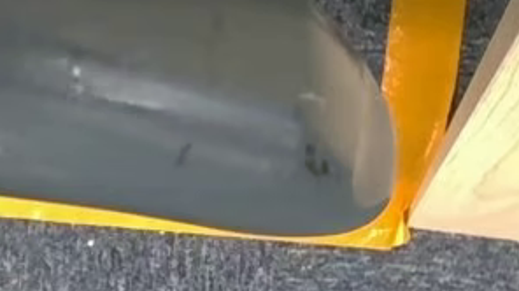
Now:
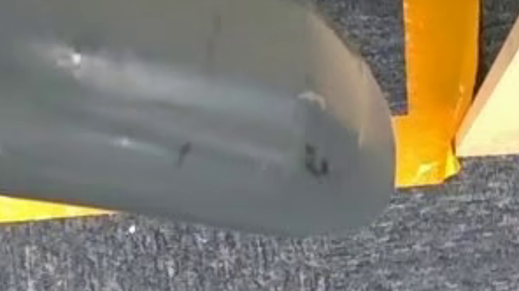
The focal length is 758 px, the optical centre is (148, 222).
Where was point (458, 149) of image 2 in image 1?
[410, 220]
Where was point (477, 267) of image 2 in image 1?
out of view
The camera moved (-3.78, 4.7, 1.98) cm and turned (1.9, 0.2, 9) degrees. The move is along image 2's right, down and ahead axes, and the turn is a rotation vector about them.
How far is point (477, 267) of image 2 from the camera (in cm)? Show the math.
Same point in image 1: out of view, so can't triangulate
Depth by eye ≈ 63.1 cm
